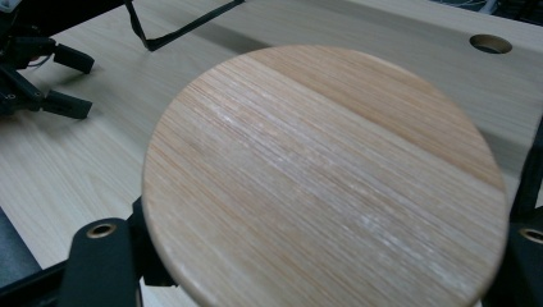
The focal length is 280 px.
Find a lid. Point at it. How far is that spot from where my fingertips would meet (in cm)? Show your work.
Where the fingertips would meet: at (293, 169), depth ≈ 11.2 cm
Lid: at (320, 179), depth ≈ 6.9 cm
Ahead = object depth − fingertip depth = 6.9 − 11.2 = -4.3 cm
Right of the fingertips ≈ 0.3 cm
Down from the fingertips ≈ 0.0 cm
Straight-line distance = √(ahead² + right² + down²) = √((-4.3)² + 0.3² + 0.0²) = 4.3 cm
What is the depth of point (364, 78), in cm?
8.8
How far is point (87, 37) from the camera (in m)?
0.431
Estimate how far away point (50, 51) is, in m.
0.339
